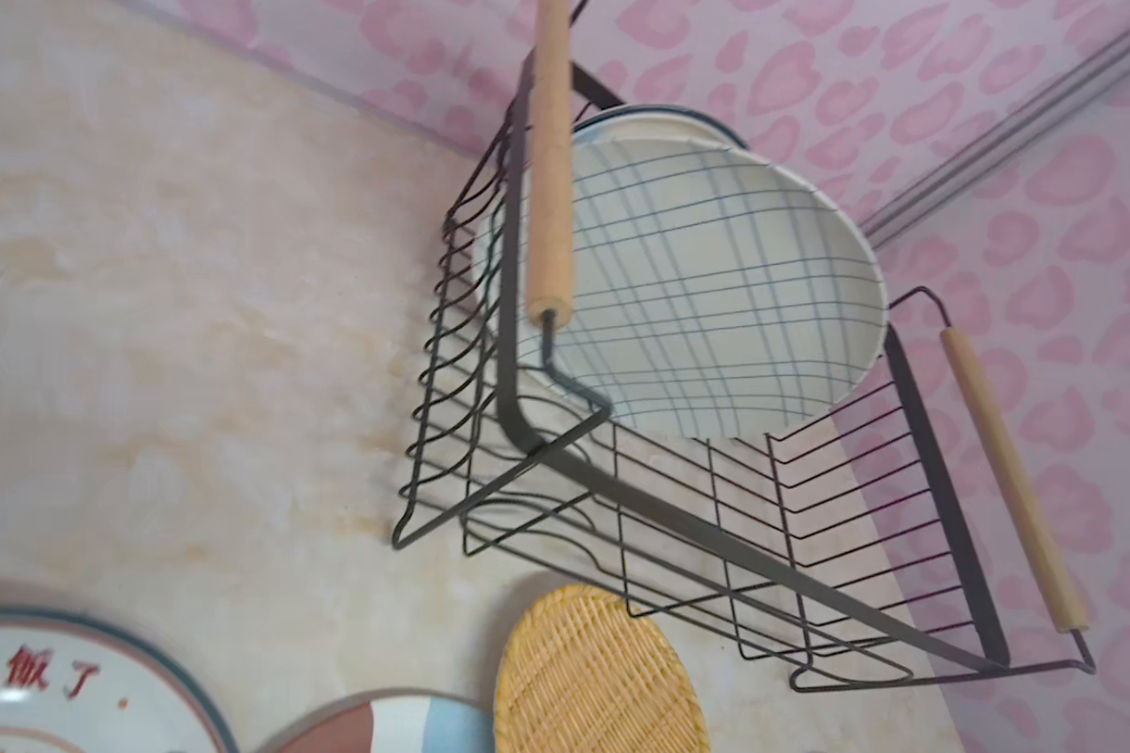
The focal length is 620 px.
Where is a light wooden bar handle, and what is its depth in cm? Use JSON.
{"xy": [1064, 601], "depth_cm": 42.0}
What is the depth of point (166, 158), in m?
0.400
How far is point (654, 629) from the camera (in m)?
0.444
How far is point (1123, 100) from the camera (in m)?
0.650
